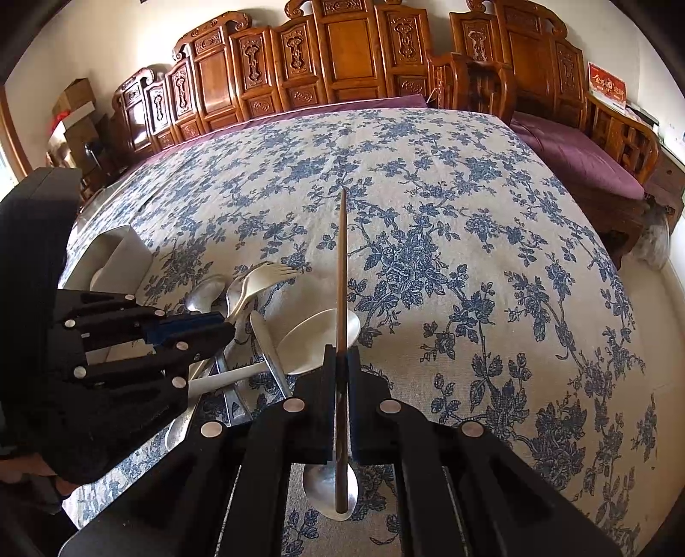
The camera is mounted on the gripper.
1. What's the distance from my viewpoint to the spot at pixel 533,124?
59.3 cm or so.
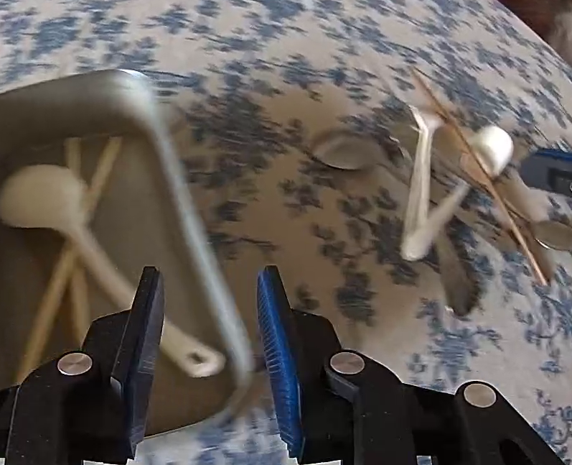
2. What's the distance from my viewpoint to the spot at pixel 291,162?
29.5 cm or so.
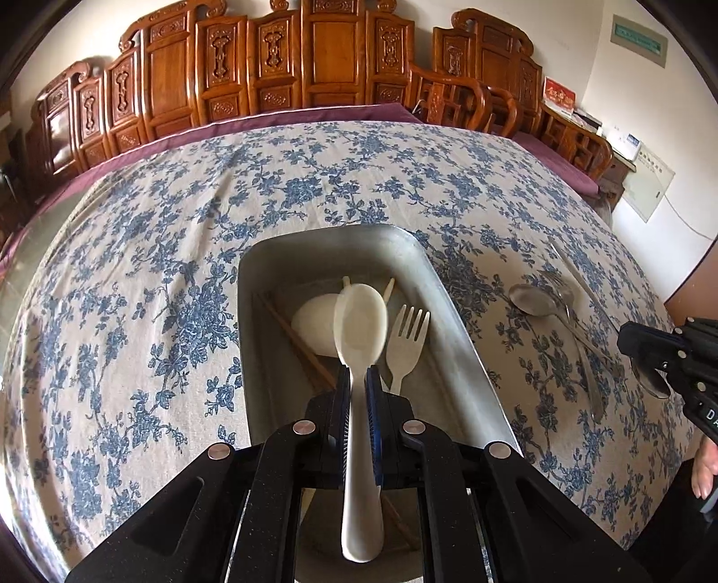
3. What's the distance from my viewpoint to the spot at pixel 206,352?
18.2 cm or so.
